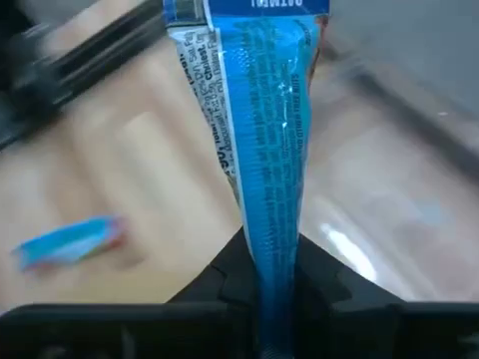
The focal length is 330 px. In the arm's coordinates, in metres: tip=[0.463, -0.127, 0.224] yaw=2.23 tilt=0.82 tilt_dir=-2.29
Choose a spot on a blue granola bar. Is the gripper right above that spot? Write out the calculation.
Blue granola bar: at (267, 160)
Where the gripper would land: (265, 236)
Error right in the image ≈ 0.006 m
Error up in the image ≈ 0.004 m
Image right, in the arm's axes = (cos(yaw), sin(yaw)) = (cos(2.23), sin(2.23)) = (-0.612, 0.790)
Image up, in the arm's axes = (-sin(yaw), cos(yaw)) = (-0.790, -0.612)
Move = error right × image right + error up × image up = 0.006 × (-0.612, 0.790) + 0.004 × (-0.790, -0.612) = (-0.007, 0.002) m
New position = tip + move = (0.463, -0.127) + (-0.007, 0.002) = (0.456, -0.125) m
Distance to move = √((-0.007)² + 0.002²) = 0.007 m
Lined up (within 0.02 m)? 0.007 < 0.02, so yes
